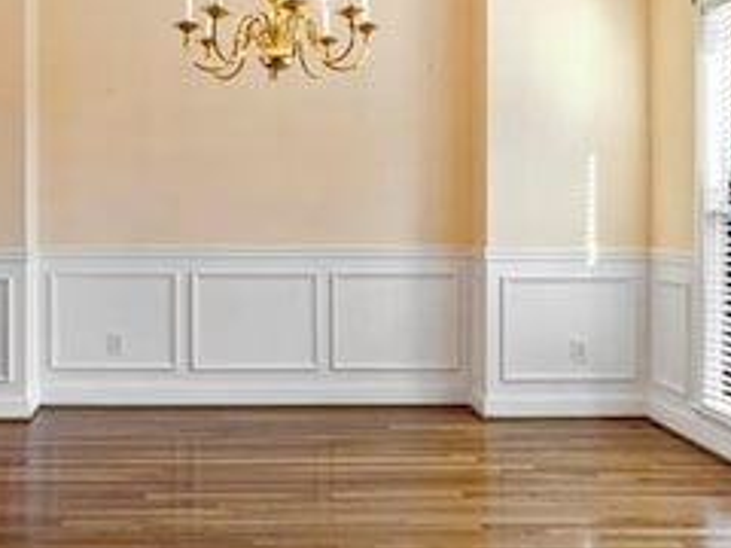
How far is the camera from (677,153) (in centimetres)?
538

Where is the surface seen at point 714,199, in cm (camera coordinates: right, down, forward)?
(167, -38, 510)

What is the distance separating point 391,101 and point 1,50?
2.23 meters

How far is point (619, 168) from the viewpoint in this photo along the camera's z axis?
570 cm

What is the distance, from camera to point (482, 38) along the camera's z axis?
5624mm

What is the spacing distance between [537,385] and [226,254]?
1.88 meters

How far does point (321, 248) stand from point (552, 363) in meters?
1.43

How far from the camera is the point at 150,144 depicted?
5566 mm

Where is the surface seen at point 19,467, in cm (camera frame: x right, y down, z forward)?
(-157, 87, 437)

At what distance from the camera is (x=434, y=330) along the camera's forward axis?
19.4ft

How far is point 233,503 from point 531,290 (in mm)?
2375

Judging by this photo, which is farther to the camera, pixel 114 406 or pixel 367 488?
pixel 114 406

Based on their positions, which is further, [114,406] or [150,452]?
[114,406]

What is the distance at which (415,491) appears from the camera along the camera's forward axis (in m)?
4.24

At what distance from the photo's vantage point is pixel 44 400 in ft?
18.3

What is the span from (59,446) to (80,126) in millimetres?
1861

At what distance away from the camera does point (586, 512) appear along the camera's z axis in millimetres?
4039

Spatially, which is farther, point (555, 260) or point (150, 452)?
point (555, 260)

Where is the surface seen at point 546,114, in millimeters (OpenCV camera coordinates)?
(981, -898, 5627)

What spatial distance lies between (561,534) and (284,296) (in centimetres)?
244

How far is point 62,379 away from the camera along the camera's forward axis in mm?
5584
